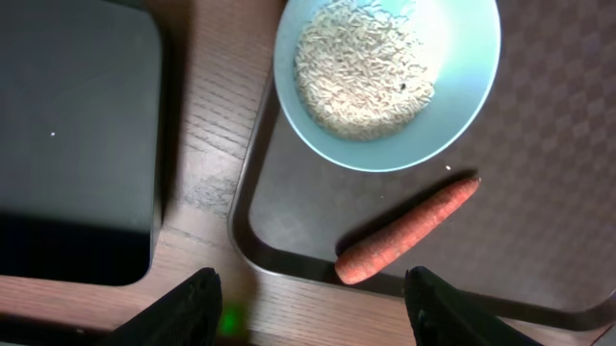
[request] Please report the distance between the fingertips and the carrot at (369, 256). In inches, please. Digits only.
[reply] 6.1
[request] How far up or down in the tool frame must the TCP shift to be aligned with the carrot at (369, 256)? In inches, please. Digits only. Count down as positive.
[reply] 3.6
